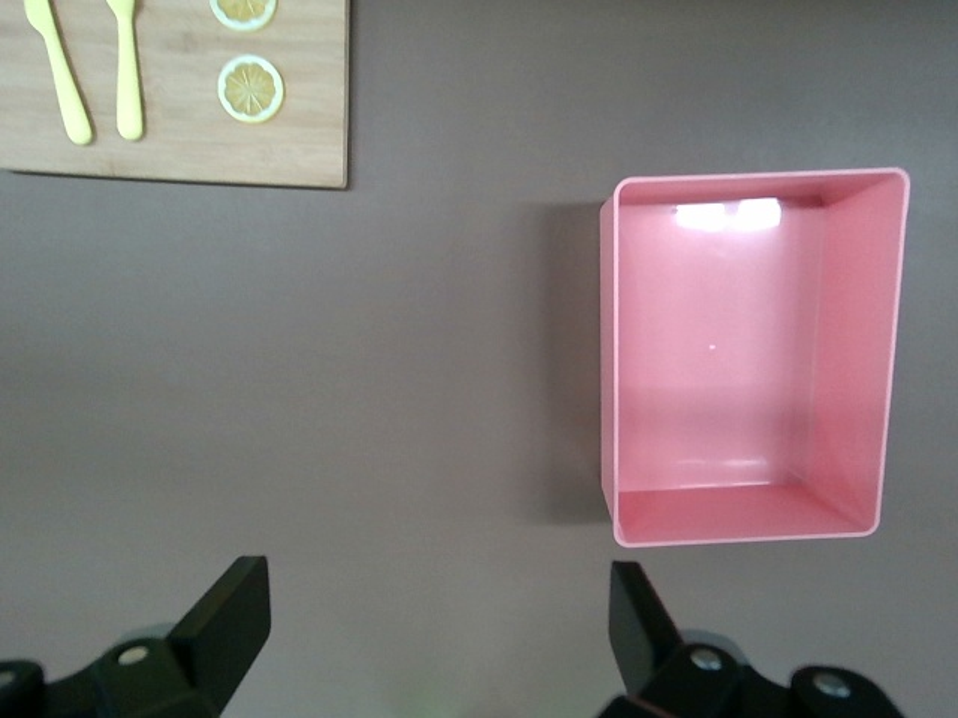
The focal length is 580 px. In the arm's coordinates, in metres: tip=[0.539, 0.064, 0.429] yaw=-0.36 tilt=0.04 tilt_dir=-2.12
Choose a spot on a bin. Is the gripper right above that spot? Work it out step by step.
Bin: pixel (606, 359)
Going straight down, the gripper lands at: (470, 356)
Offset right in the picture ≈ 0.129 m
Offset up in the picture ≈ 0.001 m
Picture right, in the arm's axes = (cos(yaw), sin(yaw)) = (cos(-0.36), sin(-0.36)) = (0.936, -0.352)
Picture up, in the arm's axes = (-sin(yaw), cos(yaw)) = (0.352, 0.936)
Move = offset right * picture right + offset up * picture up = 0.129 * (0.936, -0.352) + 0.001 * (0.352, 0.936) = (0.121, -0.044) m
New position = tip + move = (0.539, 0.064) + (0.121, -0.044) = (0.660, 0.020) m
Length of the move = sqrt(0.121^2 + (-0.044)^2) = 0.129 m
Lined up (within 0.02 m)? 0.129 >= 0.02, so no
